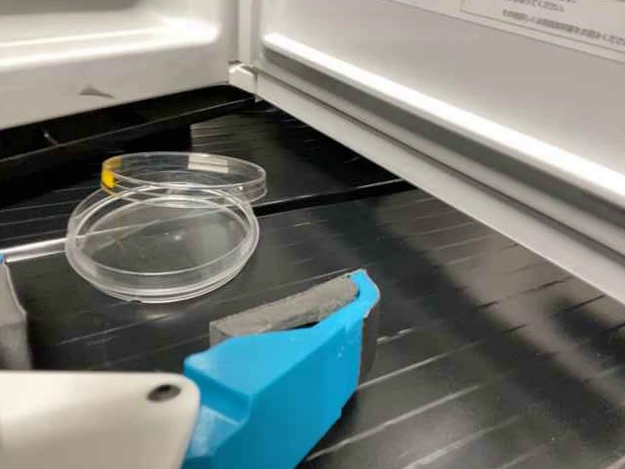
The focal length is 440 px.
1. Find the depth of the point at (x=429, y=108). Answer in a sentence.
The z-distance from the camera to the point at (x=429, y=108) is 0.218 metres.
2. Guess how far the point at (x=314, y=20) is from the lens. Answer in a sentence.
The point at (x=314, y=20) has a depth from the camera of 0.277 metres.
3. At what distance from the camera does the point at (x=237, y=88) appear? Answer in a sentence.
The point at (x=237, y=88) is at a depth of 0.381 metres.
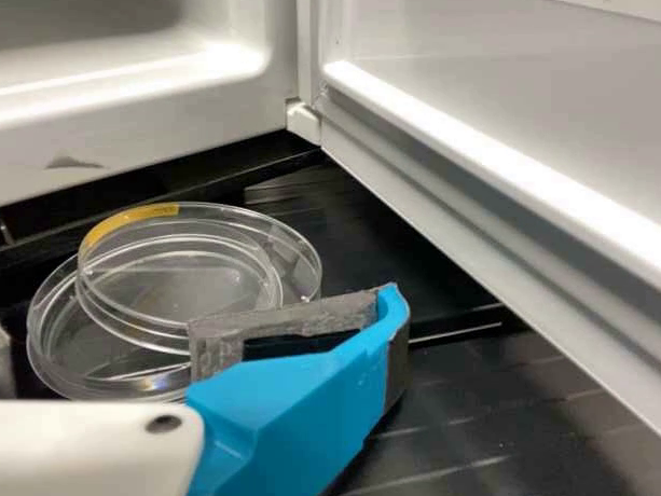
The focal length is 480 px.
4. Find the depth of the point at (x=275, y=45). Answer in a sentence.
The z-distance from the camera to the point at (x=275, y=45) is 0.247 metres.
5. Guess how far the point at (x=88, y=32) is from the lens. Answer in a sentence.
The point at (x=88, y=32) has a depth from the camera of 0.306 metres.
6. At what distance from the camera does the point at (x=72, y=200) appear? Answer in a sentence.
The point at (x=72, y=200) is at a depth of 0.236 metres.
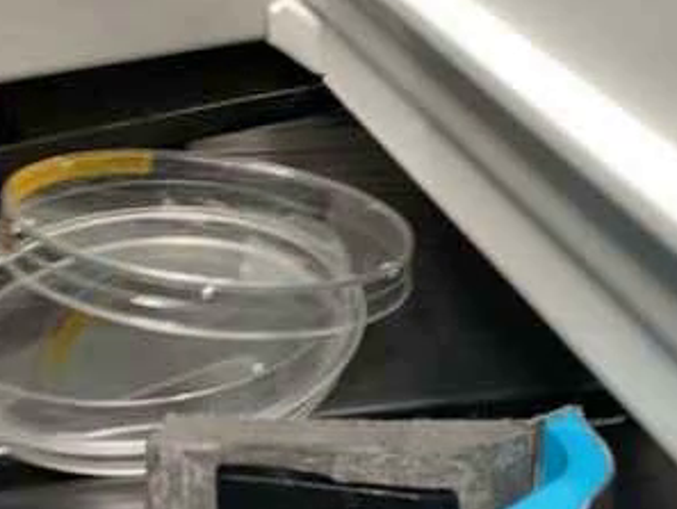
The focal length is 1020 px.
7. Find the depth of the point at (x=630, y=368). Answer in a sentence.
The z-distance from the camera to the point at (x=630, y=368) is 0.171 metres.
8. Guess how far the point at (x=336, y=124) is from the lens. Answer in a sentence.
The point at (x=336, y=124) has a depth from the camera of 0.348 metres.
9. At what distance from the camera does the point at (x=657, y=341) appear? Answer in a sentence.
The point at (x=657, y=341) is at a depth of 0.160 metres.
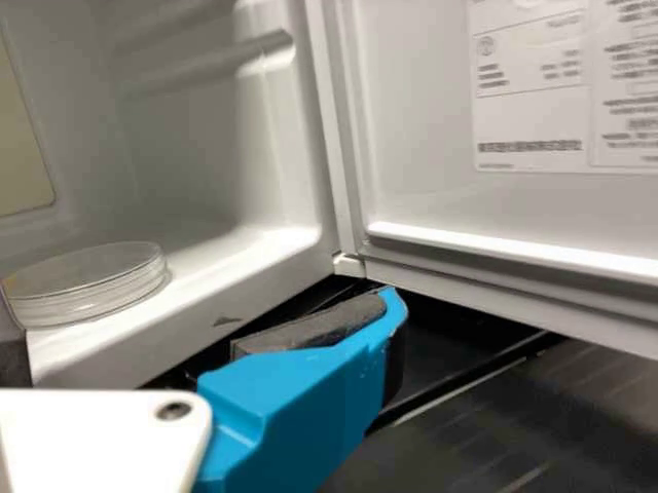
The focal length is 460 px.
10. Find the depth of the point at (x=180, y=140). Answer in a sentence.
The z-distance from the camera to the point at (x=180, y=140) is 0.461 metres.
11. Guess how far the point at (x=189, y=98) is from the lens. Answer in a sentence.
The point at (x=189, y=98) has a depth from the camera of 0.431 metres.
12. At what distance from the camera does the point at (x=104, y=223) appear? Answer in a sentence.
The point at (x=104, y=223) is at a depth of 0.511 metres.
